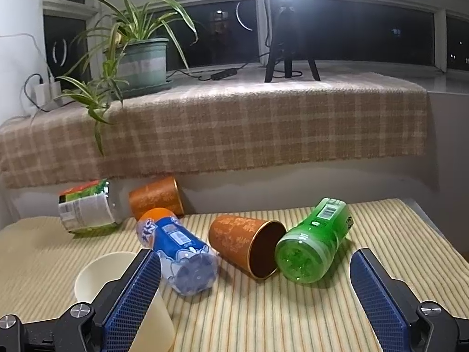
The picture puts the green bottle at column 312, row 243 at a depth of 29.2 centimeters.
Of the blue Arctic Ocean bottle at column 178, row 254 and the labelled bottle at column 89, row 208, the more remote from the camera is the labelled bottle.
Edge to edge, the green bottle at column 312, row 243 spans 5.8 centimeters.
